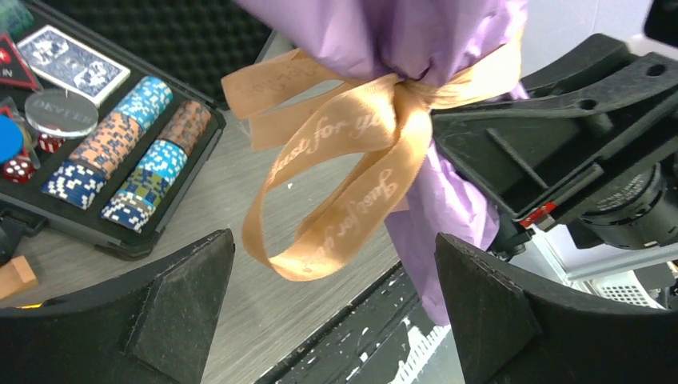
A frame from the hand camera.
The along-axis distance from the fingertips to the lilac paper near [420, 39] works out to 3.7 cm.
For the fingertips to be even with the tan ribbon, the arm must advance 2.1 cm.
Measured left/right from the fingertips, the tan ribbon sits 1.4 cm to the right.
